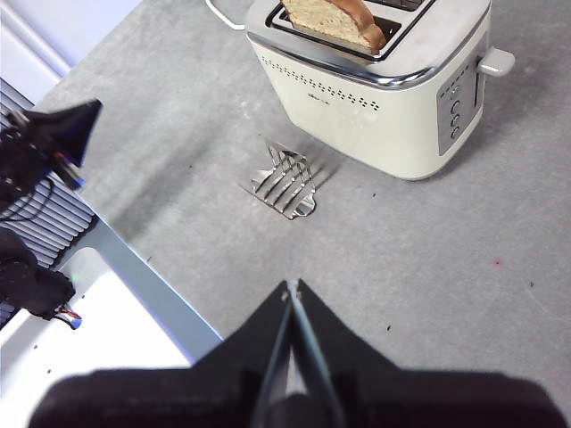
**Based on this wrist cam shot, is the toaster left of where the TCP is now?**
No.

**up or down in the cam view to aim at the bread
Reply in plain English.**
The gripper should go up.

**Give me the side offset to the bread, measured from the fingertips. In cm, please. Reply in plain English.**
For the bread: 4.3 centimetres to the right.

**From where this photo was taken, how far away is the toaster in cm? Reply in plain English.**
37.1 centimetres from the camera.

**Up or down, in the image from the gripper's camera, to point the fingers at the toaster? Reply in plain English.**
Nudge it up.

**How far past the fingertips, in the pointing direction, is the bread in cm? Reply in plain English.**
29.6 centimetres forward.

